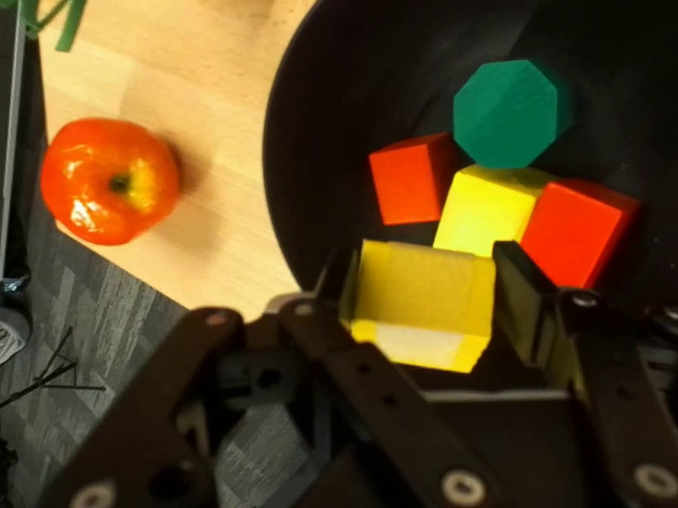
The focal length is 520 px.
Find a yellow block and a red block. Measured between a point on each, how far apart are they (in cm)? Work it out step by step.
Yellow block: at (494, 195), depth ≈ 19.8 cm
Red block: at (582, 216), depth ≈ 18.2 cm
Difference in the image plane ≈ 2.8 cm
Depth difference = 19.8 - 18.2 = 1.6 cm
Distance = √(difference in the image plane² + depth difference²) = √(2.8² + 1.6²) = 3.2 cm
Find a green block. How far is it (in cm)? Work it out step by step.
Position in the image: (513, 101)
Opposite edges: (473, 75), (545, 148)
Size in the image = √((545 - 473)² + (148 - 75)²) = 103 px
Actual size ≈ 3.6 cm
Depth = focal length × actual size / size in the image = 520 × 3.6 / 103 = 18.2 cm
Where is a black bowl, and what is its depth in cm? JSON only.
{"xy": [669, 140], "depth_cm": 17.9}
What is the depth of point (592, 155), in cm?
20.8
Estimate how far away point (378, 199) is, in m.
0.229
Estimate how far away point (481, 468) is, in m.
0.069
